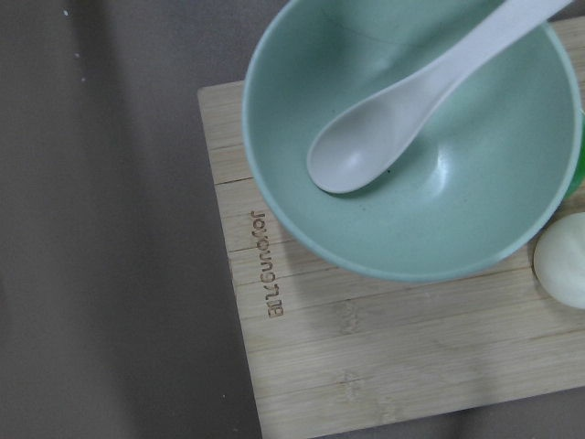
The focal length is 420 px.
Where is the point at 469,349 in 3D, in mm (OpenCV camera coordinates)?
(115, 87, 278)

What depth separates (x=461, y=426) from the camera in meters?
0.284

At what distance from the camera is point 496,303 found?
27.7 cm

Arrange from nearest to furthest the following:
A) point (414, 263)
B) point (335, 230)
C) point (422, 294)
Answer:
point (414, 263)
point (335, 230)
point (422, 294)

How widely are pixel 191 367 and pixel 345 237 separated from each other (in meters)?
0.157

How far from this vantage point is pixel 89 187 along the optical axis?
0.937 ft

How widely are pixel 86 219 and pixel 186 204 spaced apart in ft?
0.226

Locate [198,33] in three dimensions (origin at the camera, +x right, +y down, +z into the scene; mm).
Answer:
(-64, -125, 285)

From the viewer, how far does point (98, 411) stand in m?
0.286

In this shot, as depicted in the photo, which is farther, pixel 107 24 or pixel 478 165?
pixel 107 24

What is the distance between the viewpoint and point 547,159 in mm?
175

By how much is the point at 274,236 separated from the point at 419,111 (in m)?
0.122

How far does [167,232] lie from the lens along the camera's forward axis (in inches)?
11.22

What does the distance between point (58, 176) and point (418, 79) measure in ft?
0.781

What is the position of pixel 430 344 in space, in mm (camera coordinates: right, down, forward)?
(89, 83, 277)

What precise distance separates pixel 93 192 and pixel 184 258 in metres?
0.076

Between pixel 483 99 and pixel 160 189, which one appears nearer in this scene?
pixel 483 99

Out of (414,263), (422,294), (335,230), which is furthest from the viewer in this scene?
(422,294)

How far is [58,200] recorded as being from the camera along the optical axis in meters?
0.286

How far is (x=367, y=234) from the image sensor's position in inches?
8.09

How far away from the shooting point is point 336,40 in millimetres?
203

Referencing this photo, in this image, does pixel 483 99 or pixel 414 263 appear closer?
pixel 414 263

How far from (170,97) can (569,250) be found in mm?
269
